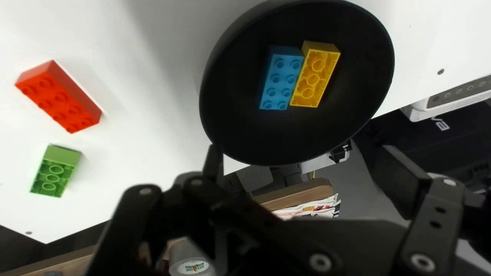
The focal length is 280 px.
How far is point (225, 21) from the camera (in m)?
0.249
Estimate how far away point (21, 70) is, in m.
0.245
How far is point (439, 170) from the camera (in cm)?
84.6
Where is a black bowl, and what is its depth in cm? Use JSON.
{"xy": [245, 126], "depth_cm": 30.0}
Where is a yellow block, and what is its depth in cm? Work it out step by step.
Location: (314, 74)
Endpoints: (309, 107), (322, 43)
Size in the image = √((322 − 309)² + (107 − 43)²) = 65 px
Actual size ≈ 6.5 cm
Depth = focal length × actual size ÷ size in the image = 280 × 6.5 ÷ 65 = 28.0 cm
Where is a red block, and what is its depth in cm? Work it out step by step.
Location: (61, 100)
Endpoints: (45, 112), (75, 82)
Size in the image = √((75 − 45)² + (112 − 82)²) = 42 px
Actual size ≈ 3.7 cm
Depth = focal length × actual size ÷ size in the image = 280 × 3.7 ÷ 42 = 24.7 cm
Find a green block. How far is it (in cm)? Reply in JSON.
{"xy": [55, 173], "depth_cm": 30.6}
